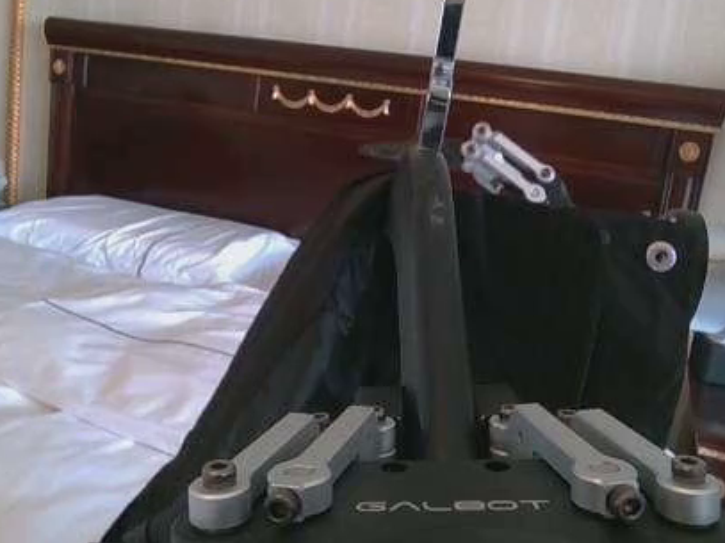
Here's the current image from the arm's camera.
camera depth of pixel [246, 25]: 199 centimetres
nearer of pixel [184, 150] and pixel [488, 57]: pixel [488, 57]
measured distance pixel [488, 57] to pixel [562, 107]: 24 centimetres
pixel [300, 97] vs pixel [562, 107] nearer: pixel [562, 107]
